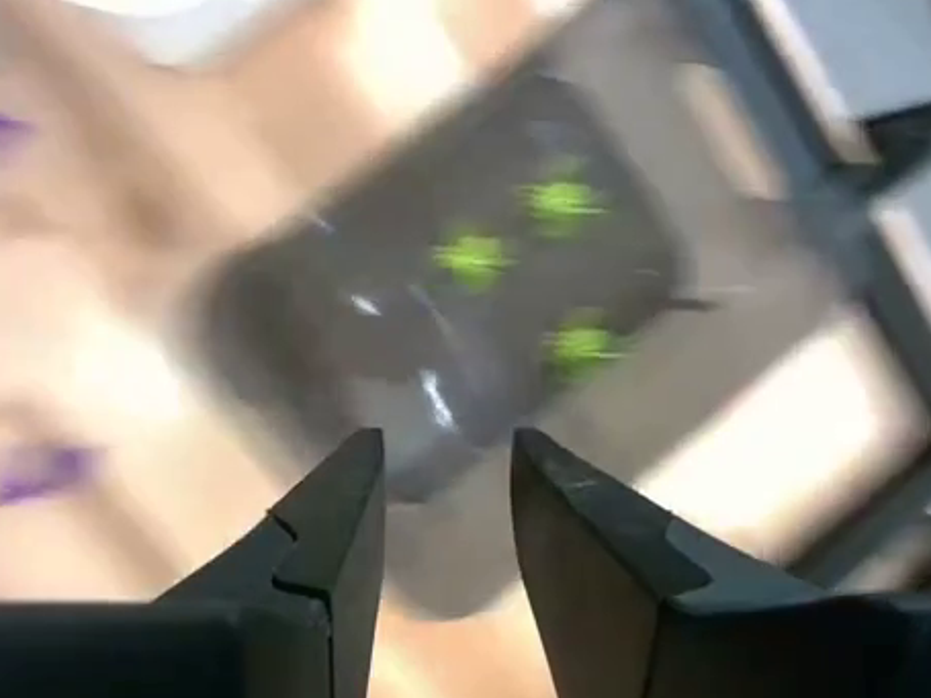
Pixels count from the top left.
<question>Given the gripper's current pointing direction, how far ahead of the fingertips is the lime-green plastic spider at <473, 258>?</question>
<answer>184mm along the approach axis.</answer>
<question>Left or right of the gripper: the lime-green plastic spider at <473, 258>?</question>
<answer>Looks like right.</answer>
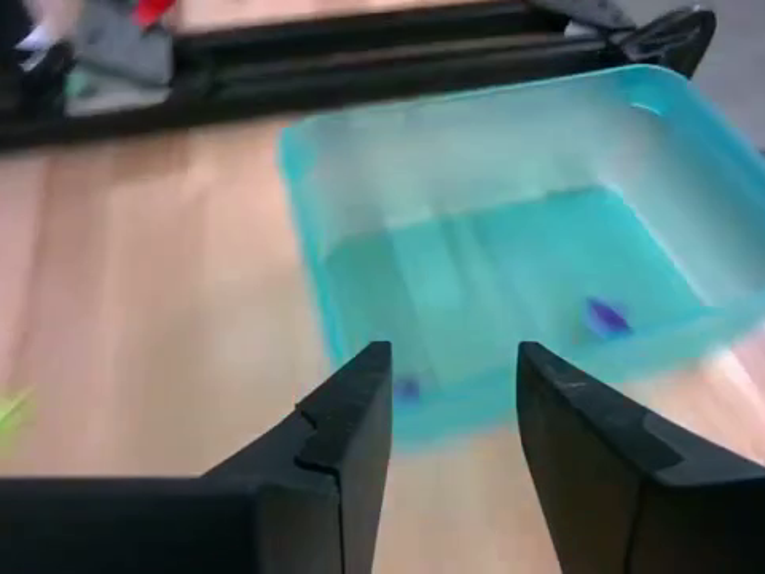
<question>Given the gripper's current pointing direction, how far ahead of the fingertips is the small purple trinket at <604, 319>?</question>
<answer>120mm along the approach axis.</answer>
<question>Left or right of the gripper: the teal bin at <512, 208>?</question>
<answer>Looks like right.</answer>
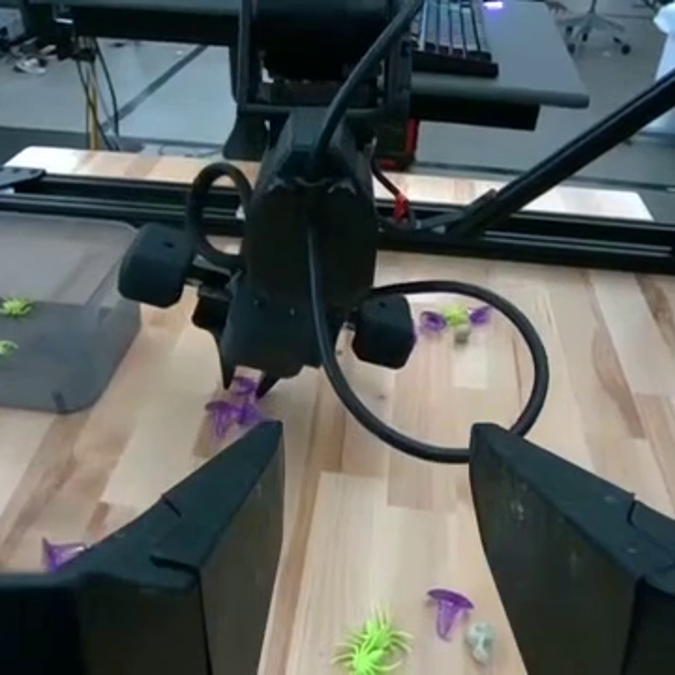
<question>Given the gripper's current pointing direction, how far ahead of the fingertips is the green spider at <370, 645>?</question>
<answer>137mm along the approach axis.</answer>
